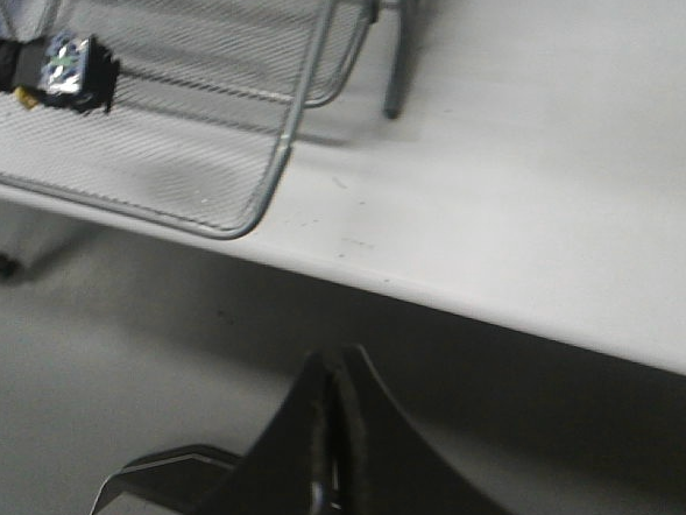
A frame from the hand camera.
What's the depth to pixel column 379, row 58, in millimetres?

It's roughly 393 millimetres from the lens.

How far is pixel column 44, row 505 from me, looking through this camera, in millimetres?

Somewhere near 1108 millimetres.

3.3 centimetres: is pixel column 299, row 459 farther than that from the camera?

yes

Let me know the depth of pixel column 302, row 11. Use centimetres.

Around 40.0 centimetres.

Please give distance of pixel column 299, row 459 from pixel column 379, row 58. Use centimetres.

35.9 centimetres

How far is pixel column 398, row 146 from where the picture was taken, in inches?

I'd say 14.6 inches.

